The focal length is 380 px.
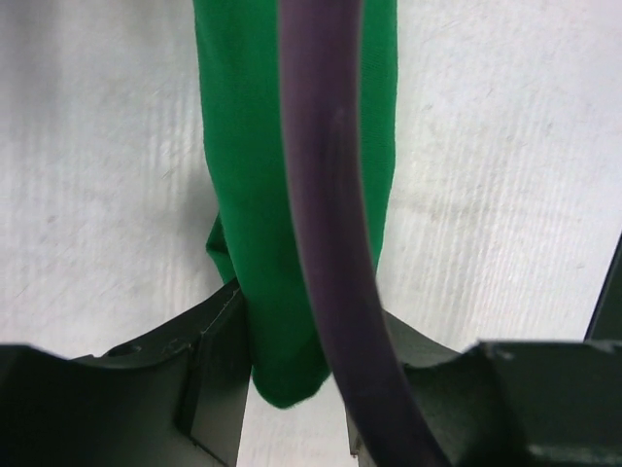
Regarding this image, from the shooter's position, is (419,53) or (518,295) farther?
(518,295)

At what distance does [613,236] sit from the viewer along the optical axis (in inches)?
7.72

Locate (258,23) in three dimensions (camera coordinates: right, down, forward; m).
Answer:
(-0.014, -0.060, 0.106)

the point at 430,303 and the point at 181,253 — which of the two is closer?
the point at 181,253

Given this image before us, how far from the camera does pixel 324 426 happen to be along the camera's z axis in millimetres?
195

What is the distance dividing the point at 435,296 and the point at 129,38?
0.560ft

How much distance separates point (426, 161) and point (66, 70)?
14.7cm

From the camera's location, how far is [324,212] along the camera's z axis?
0.218 feet

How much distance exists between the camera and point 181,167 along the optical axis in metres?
0.153

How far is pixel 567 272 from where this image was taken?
196 millimetres

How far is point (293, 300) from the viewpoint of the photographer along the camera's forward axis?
4.58 inches

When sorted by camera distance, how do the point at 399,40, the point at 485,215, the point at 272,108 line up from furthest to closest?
the point at 485,215 > the point at 399,40 > the point at 272,108

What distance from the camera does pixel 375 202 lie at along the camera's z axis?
12.3 centimetres

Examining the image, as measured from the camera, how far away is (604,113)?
179 millimetres

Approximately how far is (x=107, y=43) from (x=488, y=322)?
0.210 m

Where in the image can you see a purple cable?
(320, 196)

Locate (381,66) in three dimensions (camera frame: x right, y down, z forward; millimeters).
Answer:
(22, -51, 114)

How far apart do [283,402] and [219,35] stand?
11.3 centimetres
